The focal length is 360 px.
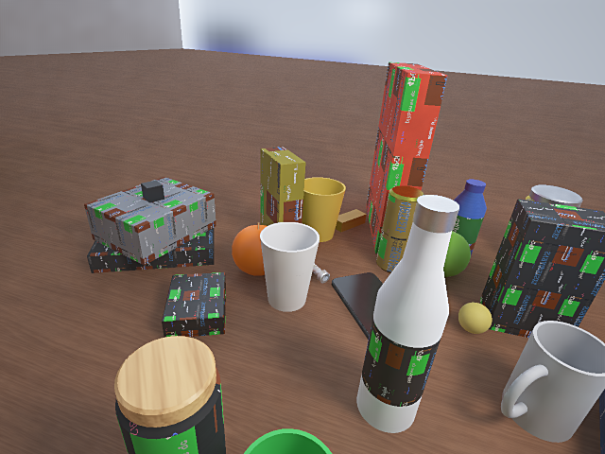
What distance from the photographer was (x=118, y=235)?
518mm

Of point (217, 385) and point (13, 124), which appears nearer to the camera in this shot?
point (217, 385)

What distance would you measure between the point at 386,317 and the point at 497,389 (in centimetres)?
20.9

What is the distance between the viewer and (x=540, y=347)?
0.334 meters

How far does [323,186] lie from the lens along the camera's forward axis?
0.678 metres

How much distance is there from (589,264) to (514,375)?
15.9cm

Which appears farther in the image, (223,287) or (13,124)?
(13,124)

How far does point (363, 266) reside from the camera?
600 millimetres

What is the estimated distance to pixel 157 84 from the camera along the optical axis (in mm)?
2140

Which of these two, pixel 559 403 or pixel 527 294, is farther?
pixel 527 294

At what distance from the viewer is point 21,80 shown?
1.984 m

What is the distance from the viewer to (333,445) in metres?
0.338

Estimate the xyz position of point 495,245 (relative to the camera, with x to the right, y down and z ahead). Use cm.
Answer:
(36.5, 3.5, 68.6)

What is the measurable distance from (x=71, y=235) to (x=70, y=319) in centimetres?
22.6

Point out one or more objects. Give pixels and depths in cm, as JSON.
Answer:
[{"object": "cup", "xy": [288, 265], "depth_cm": 44.5}, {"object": "block", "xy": [350, 219], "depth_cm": 70.0}, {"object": "box", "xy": [545, 267], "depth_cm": 42.6}]

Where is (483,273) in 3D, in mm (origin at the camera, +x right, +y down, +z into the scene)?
(299, 77, 601)

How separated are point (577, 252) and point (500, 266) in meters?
0.087

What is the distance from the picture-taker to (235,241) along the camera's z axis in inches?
21.09
